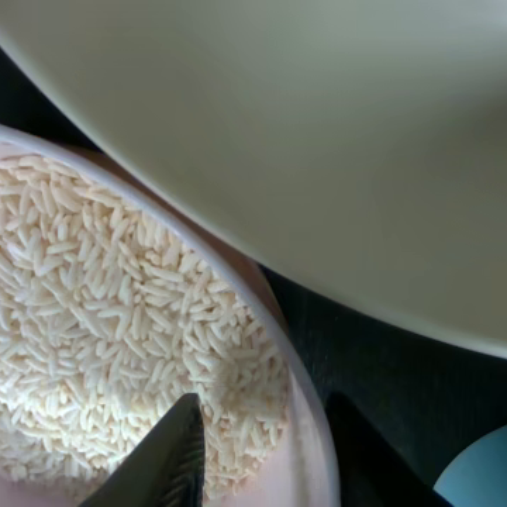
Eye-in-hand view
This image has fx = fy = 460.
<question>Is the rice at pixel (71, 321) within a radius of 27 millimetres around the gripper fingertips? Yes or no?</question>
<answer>No.</answer>
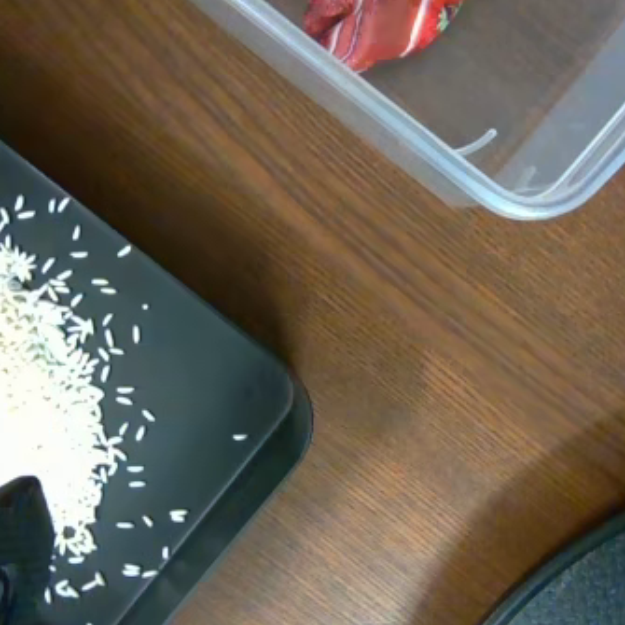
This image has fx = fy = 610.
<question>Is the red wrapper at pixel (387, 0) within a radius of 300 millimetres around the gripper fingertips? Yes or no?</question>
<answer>Yes.</answer>
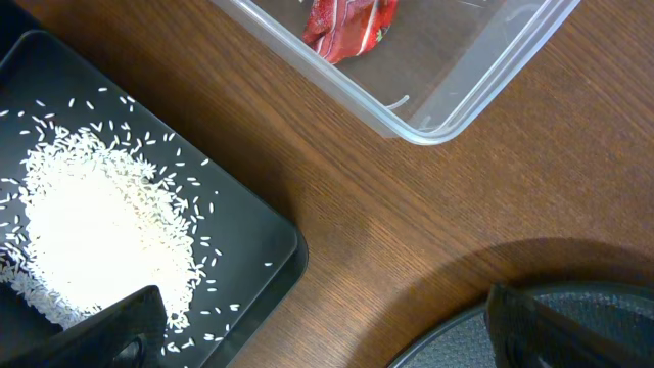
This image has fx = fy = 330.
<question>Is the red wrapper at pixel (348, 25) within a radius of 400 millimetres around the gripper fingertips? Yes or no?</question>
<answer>Yes.</answer>
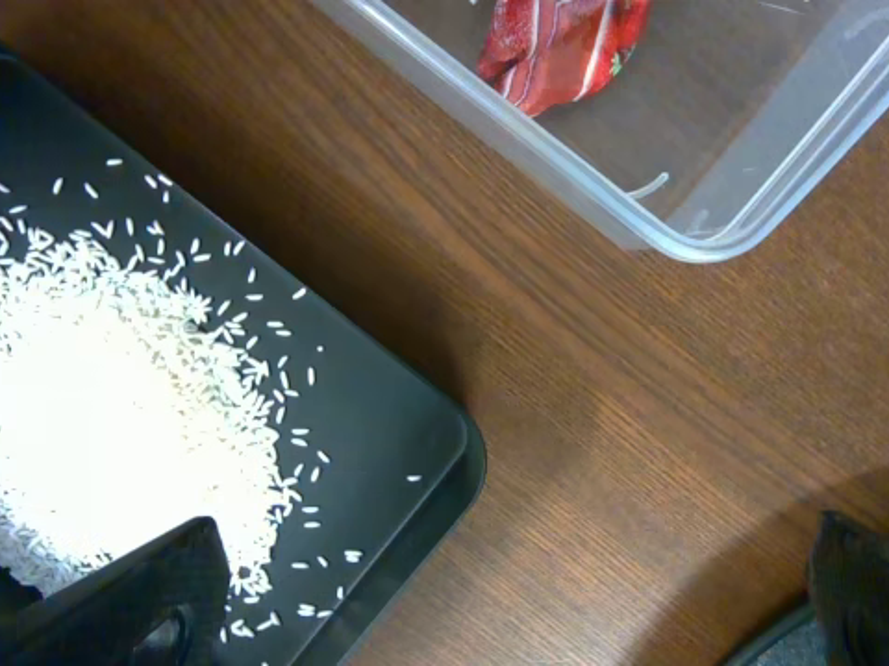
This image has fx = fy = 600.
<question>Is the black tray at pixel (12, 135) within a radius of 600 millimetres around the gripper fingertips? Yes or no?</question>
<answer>Yes.</answer>
